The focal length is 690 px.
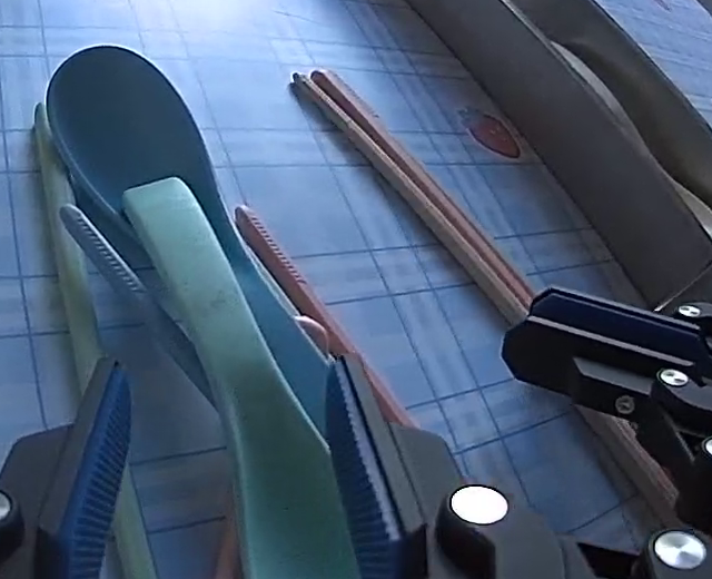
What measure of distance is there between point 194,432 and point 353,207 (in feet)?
0.311

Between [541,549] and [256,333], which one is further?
[256,333]

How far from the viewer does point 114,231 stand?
0.164m

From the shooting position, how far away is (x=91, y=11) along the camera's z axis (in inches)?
8.54

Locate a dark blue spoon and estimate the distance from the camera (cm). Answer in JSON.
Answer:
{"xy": [120, 131], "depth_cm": 17.2}

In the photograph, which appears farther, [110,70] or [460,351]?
[460,351]

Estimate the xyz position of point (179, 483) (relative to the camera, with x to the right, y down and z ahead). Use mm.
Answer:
(-38, 44, 145)

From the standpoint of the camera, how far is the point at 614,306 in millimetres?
190

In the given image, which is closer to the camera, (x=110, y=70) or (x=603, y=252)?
(x=110, y=70)

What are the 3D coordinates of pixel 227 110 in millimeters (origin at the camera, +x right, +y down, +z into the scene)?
(-42, -59, 218)

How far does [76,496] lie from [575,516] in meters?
0.153

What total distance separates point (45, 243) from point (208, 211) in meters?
0.043

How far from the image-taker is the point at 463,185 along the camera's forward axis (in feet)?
0.824

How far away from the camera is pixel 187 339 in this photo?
14.6 centimetres

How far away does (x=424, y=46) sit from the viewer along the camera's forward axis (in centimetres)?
30.0

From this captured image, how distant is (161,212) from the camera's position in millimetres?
160

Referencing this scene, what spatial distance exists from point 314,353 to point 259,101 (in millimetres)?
110

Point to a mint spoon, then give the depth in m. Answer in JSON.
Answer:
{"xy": [231, 343], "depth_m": 0.142}

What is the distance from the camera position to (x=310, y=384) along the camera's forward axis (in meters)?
0.149
